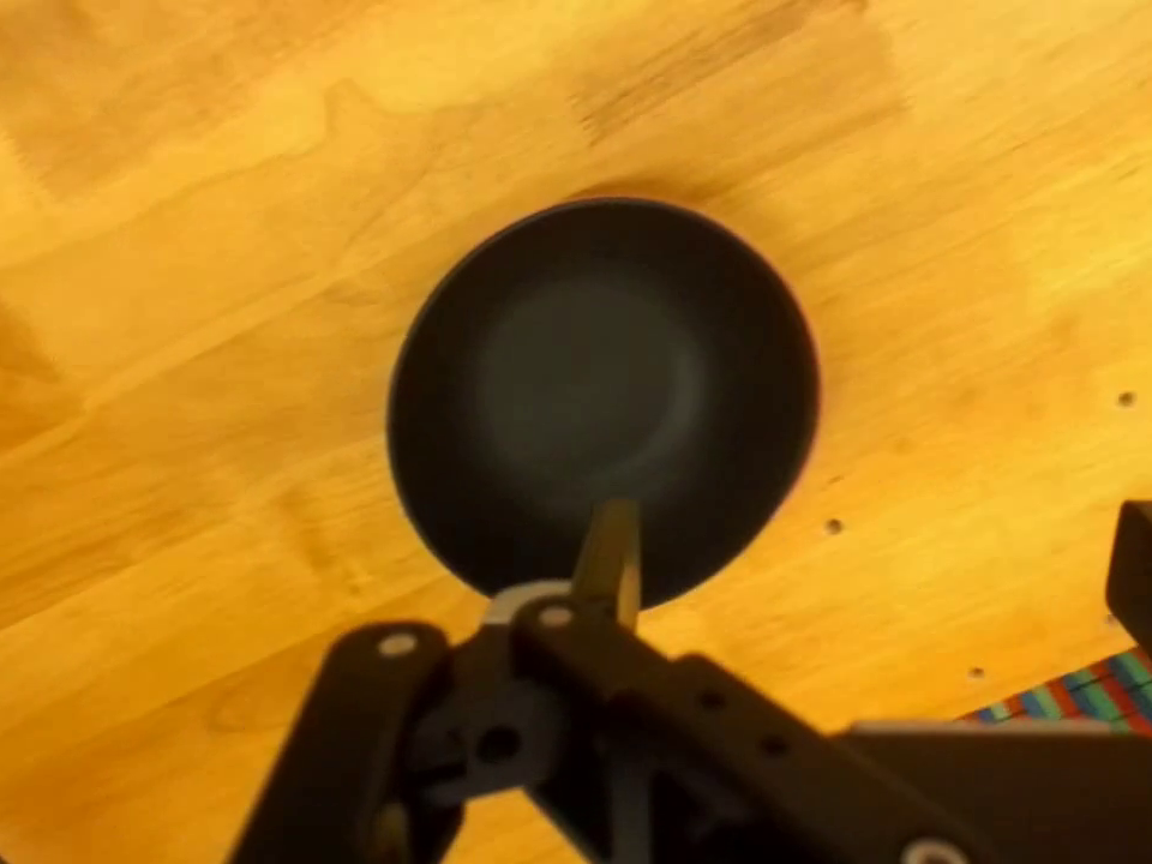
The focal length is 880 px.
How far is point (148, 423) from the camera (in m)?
0.43
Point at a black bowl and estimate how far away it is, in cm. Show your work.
Pixel: (598, 373)
Edge pixels: (390, 382), (817, 419)
Apparent size = √((817 - 390)² + (419 - 382)²) = 429 px
Real size ≈ 18.3 cm
Depth = focal length · real size / apparent size = 880 · 18.3 / 429 = 37.5 cm
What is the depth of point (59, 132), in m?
0.37
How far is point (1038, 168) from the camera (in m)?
0.40
